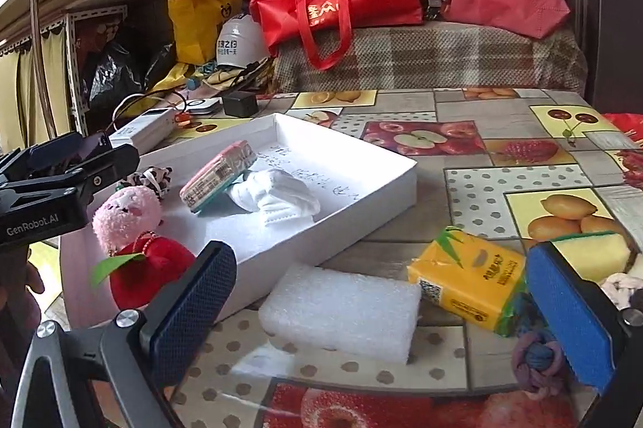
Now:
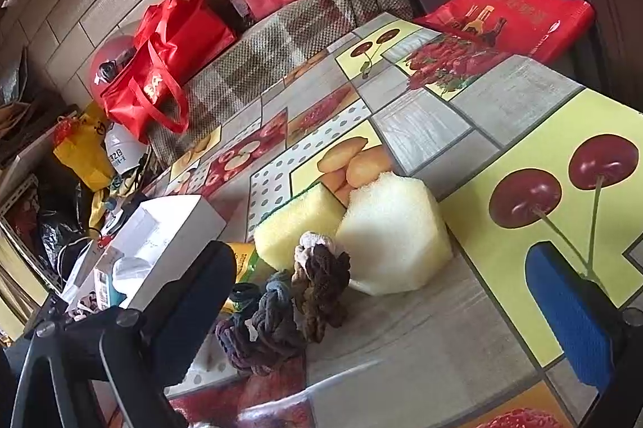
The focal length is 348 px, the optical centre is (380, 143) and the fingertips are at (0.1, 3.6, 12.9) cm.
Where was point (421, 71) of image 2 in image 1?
[634, 173]
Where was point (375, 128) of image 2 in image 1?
[602, 202]
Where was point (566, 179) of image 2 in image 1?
out of view
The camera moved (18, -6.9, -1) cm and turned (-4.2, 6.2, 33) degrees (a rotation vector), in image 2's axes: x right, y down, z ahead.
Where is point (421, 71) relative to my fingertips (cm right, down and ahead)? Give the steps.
In image 1: (634, 173)
Lens distortion: too large to triangulate
Depth by eye ≈ 35.6 cm
Right of the camera ≈ 4.3 cm
Down from the camera ≈ -7.5 cm
Offset = (right, down, depth) − fingertips = (4.3, -7.5, 35.6) − (0.1, 3.6, 12.9) = (4.2, -11.1, 22.7) cm
Would closing now pinch that exact spot? no
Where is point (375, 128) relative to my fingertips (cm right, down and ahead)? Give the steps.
In image 1: (602, 202)
Lens distortion: too large to triangulate
Depth by eye ≈ 31.7 cm
Right of the camera = (x − centre x) × depth / focal length = (375 − 380) × 31.7 / 348 = -0.5 cm
Down from the camera = (y − centre y) × depth / focal length = (128 − 143) × 31.7 / 348 = -1.4 cm
Offset = (right, down, depth) − fingertips = (-0.5, -1.4, 31.7) − (0.1, 3.6, 12.9) = (-0.6, -5.0, 18.8) cm
Would closing now pinch that exact spot? no
